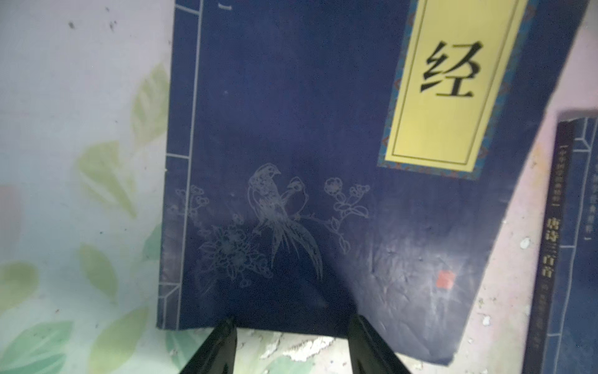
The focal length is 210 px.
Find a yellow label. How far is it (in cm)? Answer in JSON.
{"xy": [464, 34], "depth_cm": 8.0}
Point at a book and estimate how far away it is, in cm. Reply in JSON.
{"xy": [337, 198], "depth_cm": 9.2}
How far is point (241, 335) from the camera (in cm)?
10.0
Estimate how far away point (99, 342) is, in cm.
9.5
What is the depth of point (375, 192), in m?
0.091
